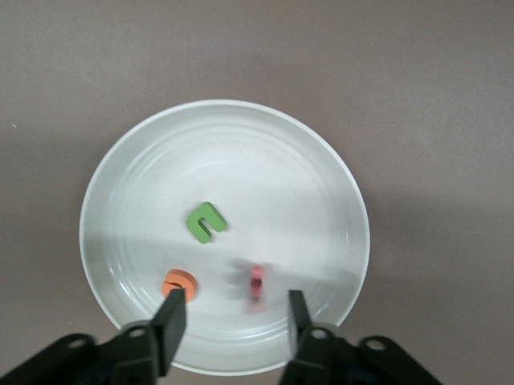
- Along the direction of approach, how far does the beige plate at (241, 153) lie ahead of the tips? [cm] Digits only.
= 6.3
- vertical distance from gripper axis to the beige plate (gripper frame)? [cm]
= up: 8.1
